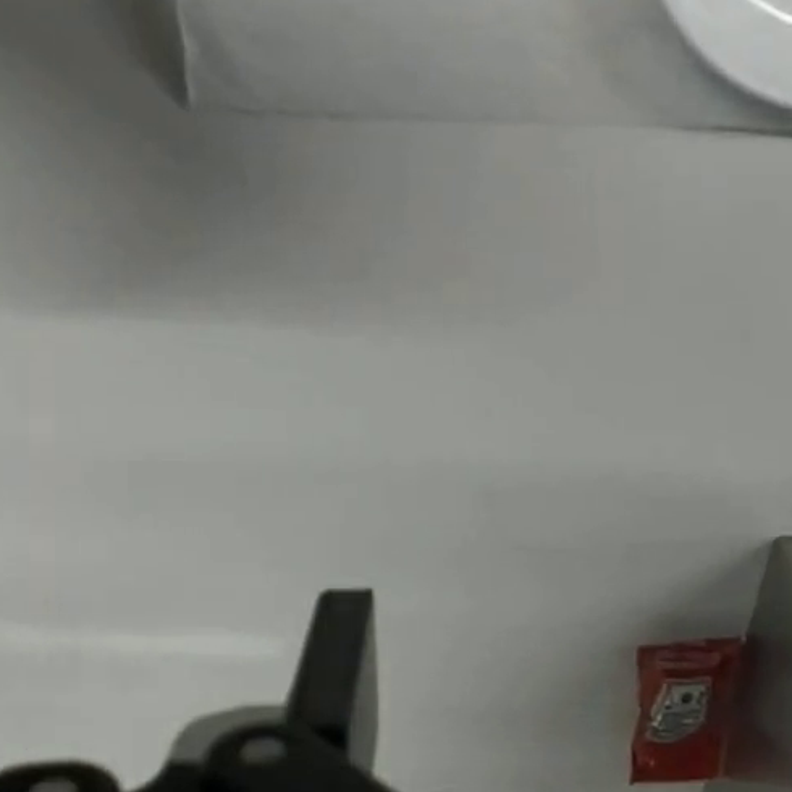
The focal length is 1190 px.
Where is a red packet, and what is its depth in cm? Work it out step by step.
Pixel: (687, 671)
Edges: (640, 708), (727, 713)
Apparent size = √((727 − 640)² + (713 − 708)²) = 87 px
Real size ≈ 3.3 cm
Distance = focal length × real size ÷ apparent size = 1190 × 3.3 ÷ 87 = 45.1 cm
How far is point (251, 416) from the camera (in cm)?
35.7
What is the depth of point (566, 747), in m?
0.455
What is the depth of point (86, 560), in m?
0.384
